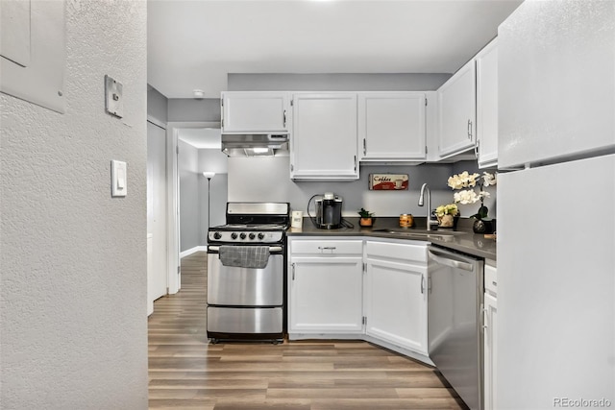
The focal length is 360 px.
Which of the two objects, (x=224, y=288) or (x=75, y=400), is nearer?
(x=75, y=400)

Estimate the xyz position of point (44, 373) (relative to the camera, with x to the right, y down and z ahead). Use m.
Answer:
(-0.53, 0.34, 0.73)

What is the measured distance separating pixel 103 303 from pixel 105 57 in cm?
66

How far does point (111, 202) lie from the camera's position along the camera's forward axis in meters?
1.00

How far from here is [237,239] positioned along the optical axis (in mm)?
2924

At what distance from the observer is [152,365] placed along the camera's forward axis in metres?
2.52

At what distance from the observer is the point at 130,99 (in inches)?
43.6

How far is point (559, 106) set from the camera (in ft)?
2.76

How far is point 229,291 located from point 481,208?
201 cm

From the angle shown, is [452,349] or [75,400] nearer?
[75,400]

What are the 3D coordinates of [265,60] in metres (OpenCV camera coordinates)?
(-0.37, -1.29, 3.21)

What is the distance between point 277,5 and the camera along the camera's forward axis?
2340 mm

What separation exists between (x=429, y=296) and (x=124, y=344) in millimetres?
1903

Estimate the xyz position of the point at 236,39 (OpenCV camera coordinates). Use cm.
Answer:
(-55, -129, 283)

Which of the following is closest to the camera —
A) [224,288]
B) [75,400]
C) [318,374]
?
[75,400]

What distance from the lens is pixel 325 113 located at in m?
3.23

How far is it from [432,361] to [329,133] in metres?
1.97

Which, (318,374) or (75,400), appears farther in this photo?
(318,374)

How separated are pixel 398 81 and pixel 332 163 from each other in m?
1.13

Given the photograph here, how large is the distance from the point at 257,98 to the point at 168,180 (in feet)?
5.97

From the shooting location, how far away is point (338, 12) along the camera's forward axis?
7.98 feet

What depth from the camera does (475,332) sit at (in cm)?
174

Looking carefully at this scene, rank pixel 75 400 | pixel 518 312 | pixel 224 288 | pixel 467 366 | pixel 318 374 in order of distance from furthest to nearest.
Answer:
1. pixel 224 288
2. pixel 318 374
3. pixel 467 366
4. pixel 518 312
5. pixel 75 400
